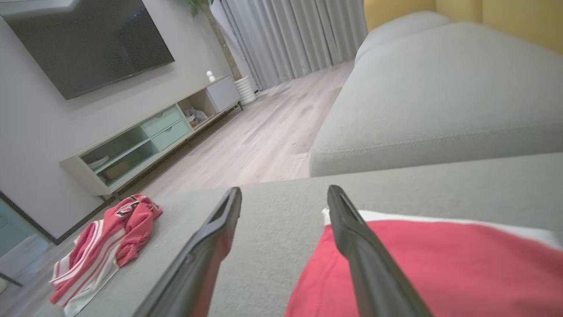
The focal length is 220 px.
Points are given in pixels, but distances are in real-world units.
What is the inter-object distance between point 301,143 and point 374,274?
4.446ft

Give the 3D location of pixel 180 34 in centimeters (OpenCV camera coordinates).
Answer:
(-126.1, -175.4, 264.1)

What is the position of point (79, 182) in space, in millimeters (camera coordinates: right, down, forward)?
(-1654, 50, 1724)

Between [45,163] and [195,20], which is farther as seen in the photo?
[195,20]

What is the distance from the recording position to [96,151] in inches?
71.35

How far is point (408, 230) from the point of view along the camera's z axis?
14.1cm

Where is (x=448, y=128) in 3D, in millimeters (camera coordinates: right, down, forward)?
(291, -83, 372)

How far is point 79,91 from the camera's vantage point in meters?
1.709

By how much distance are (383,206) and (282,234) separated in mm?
118

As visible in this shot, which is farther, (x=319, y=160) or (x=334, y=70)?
(x=334, y=70)

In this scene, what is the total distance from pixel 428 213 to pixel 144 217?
1.375 ft

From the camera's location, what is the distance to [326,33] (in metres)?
3.018

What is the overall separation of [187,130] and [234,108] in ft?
4.005

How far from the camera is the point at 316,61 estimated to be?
3.275 m

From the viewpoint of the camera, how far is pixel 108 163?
1.690 meters

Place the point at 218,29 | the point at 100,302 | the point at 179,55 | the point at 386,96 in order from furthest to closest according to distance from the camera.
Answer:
the point at 218,29 > the point at 179,55 > the point at 386,96 > the point at 100,302

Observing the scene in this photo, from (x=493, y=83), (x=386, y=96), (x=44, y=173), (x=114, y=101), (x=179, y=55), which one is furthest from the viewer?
(x=179, y=55)

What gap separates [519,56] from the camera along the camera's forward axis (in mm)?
451

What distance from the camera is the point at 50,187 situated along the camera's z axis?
160.1 cm

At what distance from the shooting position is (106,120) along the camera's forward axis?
6.373ft

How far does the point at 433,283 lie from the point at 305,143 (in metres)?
1.287

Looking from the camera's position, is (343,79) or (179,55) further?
(179,55)

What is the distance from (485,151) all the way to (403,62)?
47.4 centimetres
